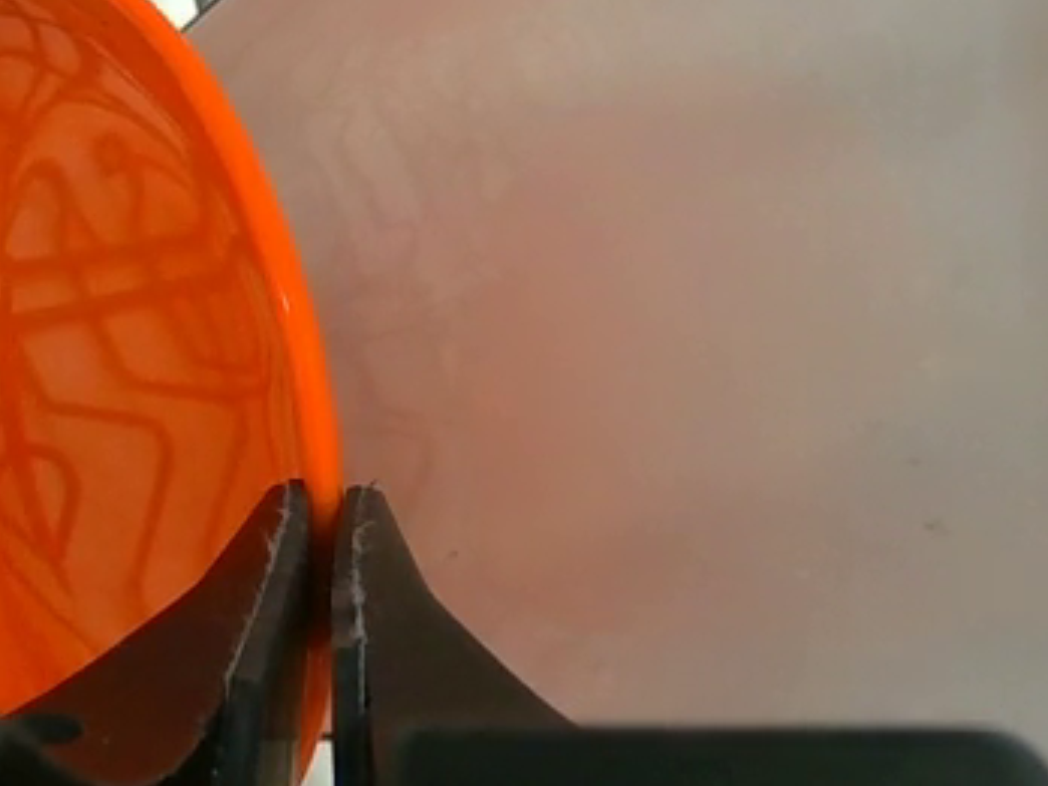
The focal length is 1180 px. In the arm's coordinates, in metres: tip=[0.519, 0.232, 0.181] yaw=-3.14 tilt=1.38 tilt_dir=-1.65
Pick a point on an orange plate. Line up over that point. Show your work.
Orange plate: at (103, 368)
Going straight down, the gripper lands at: (63, 736)
Error right in the image: about -0.021 m (as if seen from straight overhead; perspective puts the point's pixel right of the landing spot)
Error up in the image: about 0.039 m
Image right, in the arm's axes = (cos(yaw), sin(yaw)) = (cos(-3.14), sin(-3.14)) = (-1.000, -0.002)
Image up, in the arm's axes = (-sin(yaw), cos(yaw)) = (0.002, -1.000)
Move = error right * image right + error up * image up = -0.021 * (-1.000, -0.002) + 0.039 * (0.002, -1.000) = (0.021, -0.039) m
Target = tip + move = (0.519, 0.232) + (0.021, -0.039) = (0.540, 0.193) m
Length of the move = sqrt(0.021^2 + (-0.039)^2) = 0.044 m
Lined up before the move (within 0.02 m)? 0.044 >= 0.02, so no
